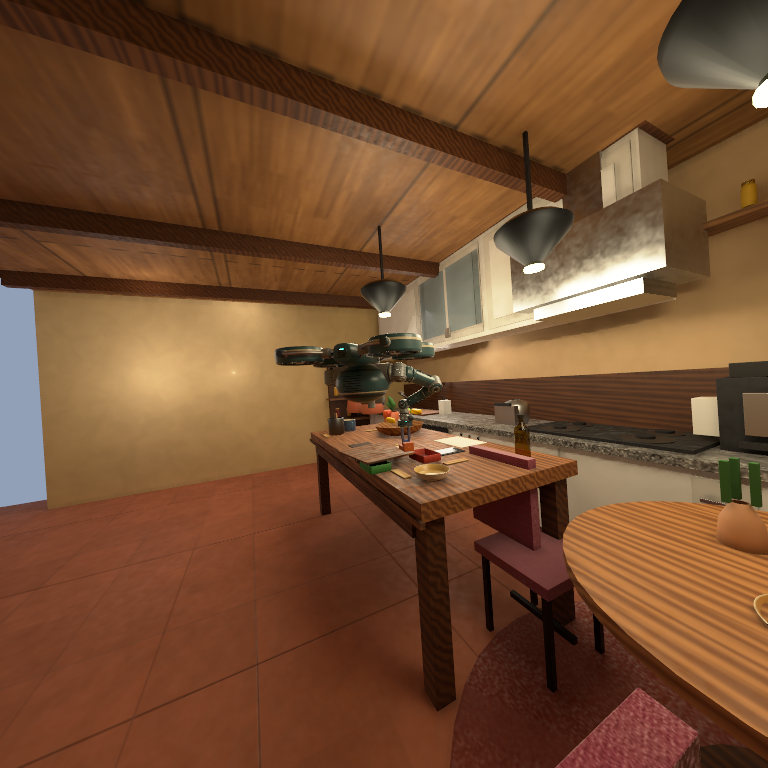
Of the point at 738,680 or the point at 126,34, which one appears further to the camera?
the point at 126,34

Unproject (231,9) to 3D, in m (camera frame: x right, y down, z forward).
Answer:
(-0.620, -1.522, 1.164)

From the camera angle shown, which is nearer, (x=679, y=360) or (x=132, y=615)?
(x=132, y=615)

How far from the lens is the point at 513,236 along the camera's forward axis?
1.758 metres

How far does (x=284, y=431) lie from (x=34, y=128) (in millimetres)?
4219

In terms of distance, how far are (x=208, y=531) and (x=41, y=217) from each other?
301.2 cm

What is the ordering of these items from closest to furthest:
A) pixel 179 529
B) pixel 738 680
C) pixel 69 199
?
pixel 738 680 → pixel 69 199 → pixel 179 529

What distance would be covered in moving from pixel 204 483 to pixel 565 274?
540.4 cm

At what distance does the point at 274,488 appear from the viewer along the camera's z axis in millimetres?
4098

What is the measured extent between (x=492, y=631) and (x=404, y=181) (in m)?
3.032

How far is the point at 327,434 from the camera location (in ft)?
9.862

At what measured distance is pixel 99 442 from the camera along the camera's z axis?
13.404ft

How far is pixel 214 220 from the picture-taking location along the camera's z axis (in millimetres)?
2563

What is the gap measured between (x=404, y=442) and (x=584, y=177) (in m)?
2.379

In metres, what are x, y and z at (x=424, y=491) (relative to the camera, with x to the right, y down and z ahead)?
(0.181, 0.480, 1.279)

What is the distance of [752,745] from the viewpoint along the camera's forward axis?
1.567 ft

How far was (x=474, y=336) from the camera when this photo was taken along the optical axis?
3.308 metres

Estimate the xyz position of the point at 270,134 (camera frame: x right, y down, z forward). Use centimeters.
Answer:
(-69.0, -151.7, 174.2)

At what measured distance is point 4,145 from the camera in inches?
66.89

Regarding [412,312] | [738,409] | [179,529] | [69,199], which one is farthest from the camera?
[412,312]

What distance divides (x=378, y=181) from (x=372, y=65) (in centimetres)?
80.5

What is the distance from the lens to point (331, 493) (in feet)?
12.338

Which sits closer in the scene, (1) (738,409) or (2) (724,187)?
(1) (738,409)
